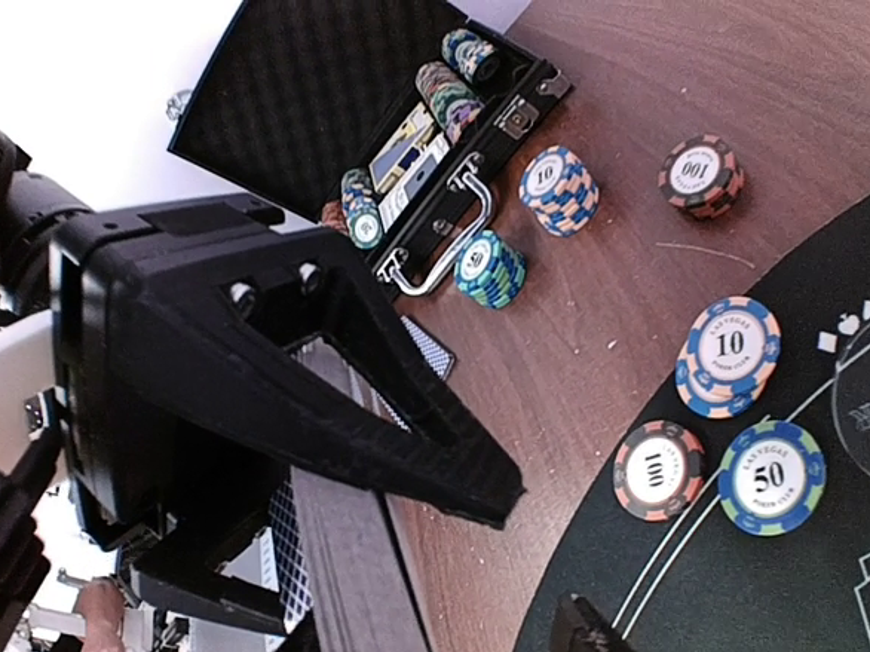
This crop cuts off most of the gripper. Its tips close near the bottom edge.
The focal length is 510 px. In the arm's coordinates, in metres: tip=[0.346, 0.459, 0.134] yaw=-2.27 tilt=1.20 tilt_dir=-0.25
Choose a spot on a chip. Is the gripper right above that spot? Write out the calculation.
Chip: pixel (661, 459)
Where the gripper would land: (688, 610)
Offset right in the picture ≈ 0.002 m
Offset up in the picture ≈ 0.059 m
Picture right, in the arm's axes = (cos(yaw), sin(yaw)) = (cos(-2.27), sin(-2.27)) = (-0.644, -0.765)
Picture up, in the arm's axes = (-sin(yaw), cos(yaw)) = (0.765, -0.644)
Move = offset right × picture right + offset up × picture up = 0.002 × (-0.644, -0.765) + 0.059 × (0.765, -0.644) = (0.044, -0.040) m
Target = tip + move = (0.346, 0.459) + (0.044, -0.040) = (0.390, 0.419) m
Length of the move = √(0.044² + (-0.040)²) = 0.059 m
Lined up (within 0.02 m)? 0.059 ≥ 0.02, so no
